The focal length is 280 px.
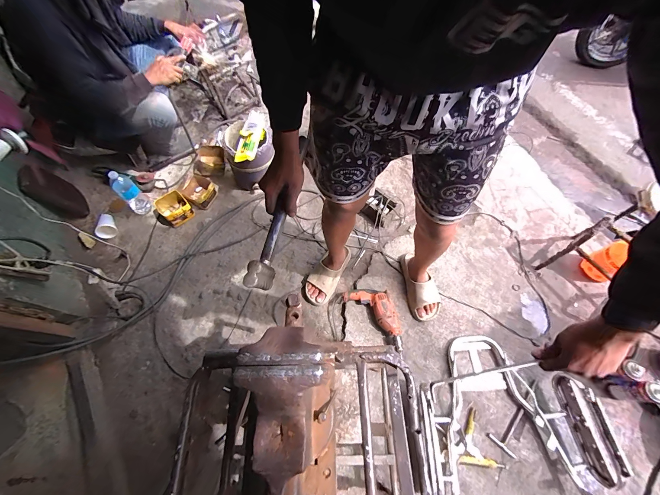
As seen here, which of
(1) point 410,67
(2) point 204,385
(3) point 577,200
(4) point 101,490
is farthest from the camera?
(3) point 577,200

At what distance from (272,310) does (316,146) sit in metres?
0.788

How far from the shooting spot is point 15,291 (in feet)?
2.758

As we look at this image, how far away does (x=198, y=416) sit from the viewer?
625 mm

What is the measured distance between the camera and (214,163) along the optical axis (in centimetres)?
136.4

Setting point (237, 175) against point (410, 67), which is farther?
point (237, 175)

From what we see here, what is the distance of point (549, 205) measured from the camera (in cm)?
144.7

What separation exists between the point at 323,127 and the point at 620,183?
202.4cm

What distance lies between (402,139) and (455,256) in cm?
92.2

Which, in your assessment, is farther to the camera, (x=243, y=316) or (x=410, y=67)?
(x=243, y=316)

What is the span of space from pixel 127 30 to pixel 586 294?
7.606 feet

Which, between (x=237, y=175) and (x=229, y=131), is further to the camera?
(x=237, y=175)

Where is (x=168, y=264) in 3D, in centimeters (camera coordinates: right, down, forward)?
(-70.7, 7.5, 123.5)

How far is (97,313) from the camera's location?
1174mm

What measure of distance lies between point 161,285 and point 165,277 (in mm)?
37

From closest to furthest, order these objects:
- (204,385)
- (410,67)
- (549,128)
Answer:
(410,67) < (204,385) < (549,128)

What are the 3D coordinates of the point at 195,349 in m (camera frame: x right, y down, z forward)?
(-0.535, 0.404, 1.122)

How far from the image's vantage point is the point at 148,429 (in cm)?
98.6

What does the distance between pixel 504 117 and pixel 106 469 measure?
4.721 ft

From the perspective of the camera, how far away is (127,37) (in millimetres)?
1212

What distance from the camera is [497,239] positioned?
4.490ft

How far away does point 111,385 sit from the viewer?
1.027 meters

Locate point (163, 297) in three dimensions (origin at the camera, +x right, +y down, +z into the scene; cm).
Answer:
(-69.2, 20.8, 117.6)
